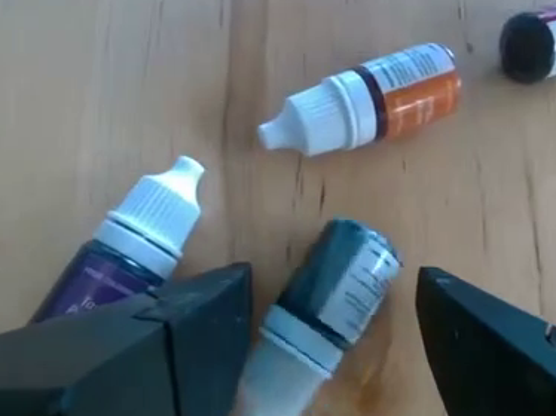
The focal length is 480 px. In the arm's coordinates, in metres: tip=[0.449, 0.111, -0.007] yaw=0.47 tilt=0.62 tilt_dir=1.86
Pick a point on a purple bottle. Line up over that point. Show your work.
Purple bottle: pixel (115, 256)
Where the gripper would land: (340, 285)
Error right in the picture ~ -0.046 m
Error up in the picture ~ 0.003 m
Picture right, in the arm's axes = (cos(yaw), sin(yaw)) = (cos(0.47), sin(0.47)) = (0.892, 0.453)
Picture up, in the arm's axes = (-sin(yaw), cos(yaw)) = (-0.453, 0.892)
Move = error right * picture right + error up * picture up = -0.046 * (0.892, 0.453) + 0.003 * (-0.453, 0.892) = (-0.042, -0.018) m
Goal = tip + move = (0.449, 0.111) + (-0.042, -0.018) = (0.407, 0.093) m
Distance to move = sqrt((-0.042)**2 + (-0.018)**2) = 0.046 m
Lined up before the move (within 0.02 m)? 0.046 >= 0.02, so no
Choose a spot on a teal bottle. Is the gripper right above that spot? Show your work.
Teal bottle: pixel (329, 299)
Where the gripper would land: (340, 285)
Error right in the picture ~ -0.007 m
Error up in the picture ~ -0.004 m
Picture right, in the arm's axes = (cos(yaw), sin(yaw)) = (cos(0.47), sin(0.47)) = (0.892, 0.453)
Picture up, in the arm's axes = (-sin(yaw), cos(yaw)) = (-0.453, 0.892)
Move = error right * picture right + error up * picture up = -0.007 * (0.892, 0.453) + (-0.004) * (-0.453, 0.892) = (-0.004, -0.007) m
Goal = tip + move = (0.449, 0.111) + (-0.004, -0.007) = (0.445, 0.104) m
Distance to move = sqrt((-0.004)**2 + (-0.007)**2) = 0.008 m
Lined up (within 0.02 m)? 0.008 < 0.02, so yes
